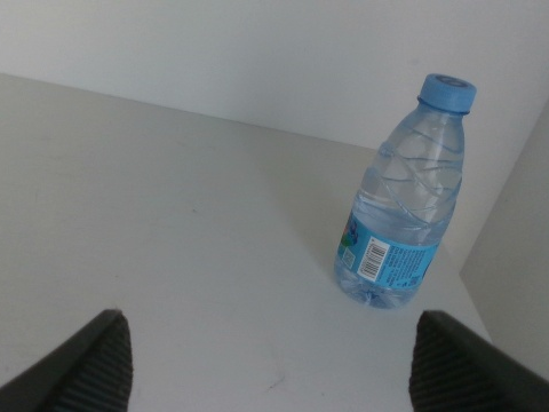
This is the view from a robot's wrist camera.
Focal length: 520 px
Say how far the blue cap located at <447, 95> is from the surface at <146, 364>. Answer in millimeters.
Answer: Straight line: 244 millimeters.
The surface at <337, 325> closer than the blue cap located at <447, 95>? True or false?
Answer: False
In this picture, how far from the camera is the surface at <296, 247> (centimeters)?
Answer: 44.7 centimeters from the camera.
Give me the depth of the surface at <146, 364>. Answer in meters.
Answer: Estimated at 0.306 meters.
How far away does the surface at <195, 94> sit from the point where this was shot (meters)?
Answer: Its depth is about 0.623 meters.
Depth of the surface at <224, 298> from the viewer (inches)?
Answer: The surface at <224, 298> sits about 14.6 inches away.
